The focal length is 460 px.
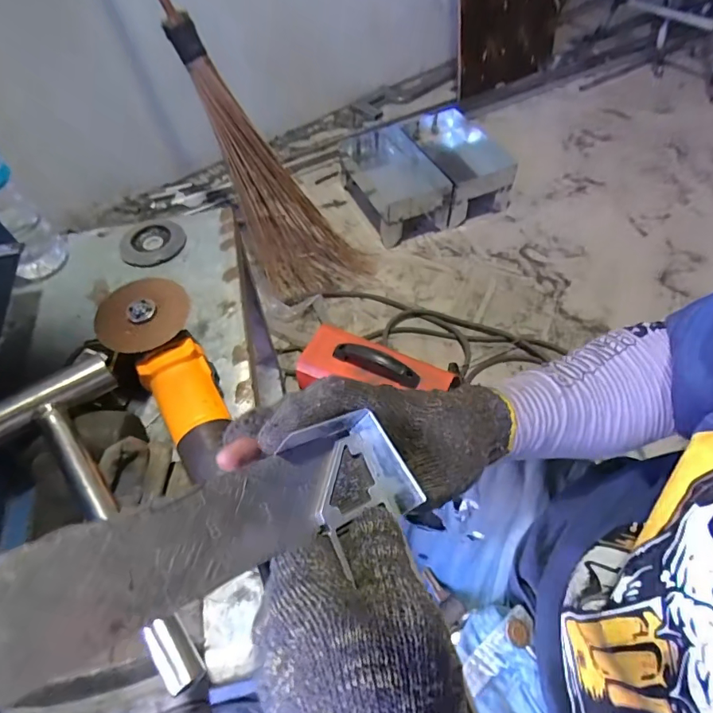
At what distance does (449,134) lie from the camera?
1.656 metres

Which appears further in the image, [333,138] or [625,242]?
[333,138]

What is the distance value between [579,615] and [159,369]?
1.363 feet

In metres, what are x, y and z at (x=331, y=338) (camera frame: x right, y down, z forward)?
(-0.053, -0.038, 0.969)

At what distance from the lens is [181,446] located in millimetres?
438

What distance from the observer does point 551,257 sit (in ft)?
4.554

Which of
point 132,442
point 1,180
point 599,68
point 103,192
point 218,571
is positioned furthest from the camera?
point 599,68

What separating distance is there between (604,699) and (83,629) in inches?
12.47

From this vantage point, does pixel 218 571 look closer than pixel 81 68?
Yes

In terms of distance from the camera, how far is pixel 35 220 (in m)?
0.620

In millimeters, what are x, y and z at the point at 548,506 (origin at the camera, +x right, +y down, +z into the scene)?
(174, 136, 418)

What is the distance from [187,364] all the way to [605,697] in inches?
17.08

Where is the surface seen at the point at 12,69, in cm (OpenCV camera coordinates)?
(-99.9, -83.3, 133.6)

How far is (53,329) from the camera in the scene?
583mm

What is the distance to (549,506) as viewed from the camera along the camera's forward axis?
16.40 inches

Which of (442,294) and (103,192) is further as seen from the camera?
(103,192)

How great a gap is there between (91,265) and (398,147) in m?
1.160

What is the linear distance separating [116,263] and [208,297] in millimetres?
165

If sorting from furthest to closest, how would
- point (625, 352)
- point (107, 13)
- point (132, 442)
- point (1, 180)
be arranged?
point (107, 13), point (1, 180), point (132, 442), point (625, 352)

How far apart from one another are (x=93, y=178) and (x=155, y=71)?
490mm

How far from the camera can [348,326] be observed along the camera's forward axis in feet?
4.153

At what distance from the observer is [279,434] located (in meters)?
0.231

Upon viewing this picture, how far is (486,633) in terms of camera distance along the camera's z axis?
0.370m
